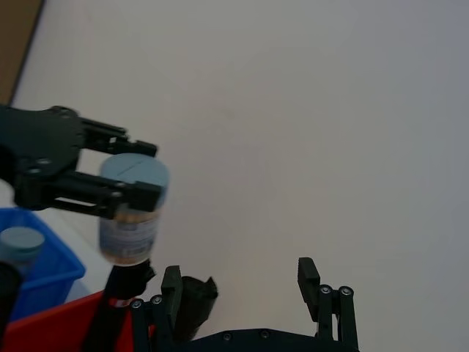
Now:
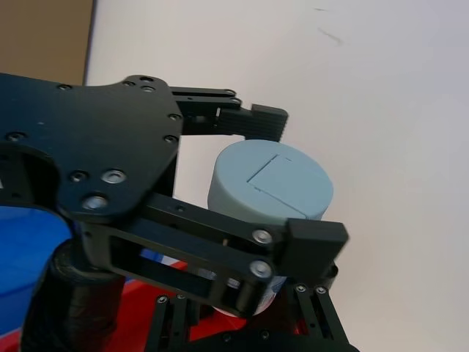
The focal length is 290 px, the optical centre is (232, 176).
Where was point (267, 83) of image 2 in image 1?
[176, 143]
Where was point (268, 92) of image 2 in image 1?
[177, 150]
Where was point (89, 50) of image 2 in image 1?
[13, 100]
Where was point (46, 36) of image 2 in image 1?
out of view
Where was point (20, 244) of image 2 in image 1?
out of view
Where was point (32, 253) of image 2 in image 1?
out of view
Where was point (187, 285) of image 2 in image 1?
moved
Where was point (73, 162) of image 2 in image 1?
on the gripper
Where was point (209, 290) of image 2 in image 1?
on the gripper
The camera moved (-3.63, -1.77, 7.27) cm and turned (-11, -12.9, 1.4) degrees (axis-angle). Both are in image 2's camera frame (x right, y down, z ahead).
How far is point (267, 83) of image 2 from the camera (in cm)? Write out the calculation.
In image 1: (176, 143)
Lens distortion: small
With the camera's turn undone = (176, 143) rotated by (11, 12.9, -1.4) degrees = (240, 86)
Shift in x = 240 − 267 = -27 px
Pixels from centre = 240 − 232 = 8 px
Depth = (focal length × move right − pixels from centre × move ahead) / shift = (290 × (-3.63) − 8 × 7.27) / (-27) = (-1052.7 − 58.16) / (-27) = -1110.86 / (-27) = 41.1 cm
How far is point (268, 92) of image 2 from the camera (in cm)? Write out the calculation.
In image 1: (177, 150)
Lens distortion: small
With the camera's turn undone = (177, 150) rotated by (11, 12.9, -1.4) degrees = (241, 94)
Shift in x = 241 − 268 = -27 px
Pixels from centre = 241 − 232 = 9 px
Depth = (focal length × move right − pixels from centre × move ahead) / shift = (290 × (-3.63) − 9 × 7.27) / (-27) = (-1052.7 − 65.43) / (-27) = -1118.13 / (-27) = 41.4 cm
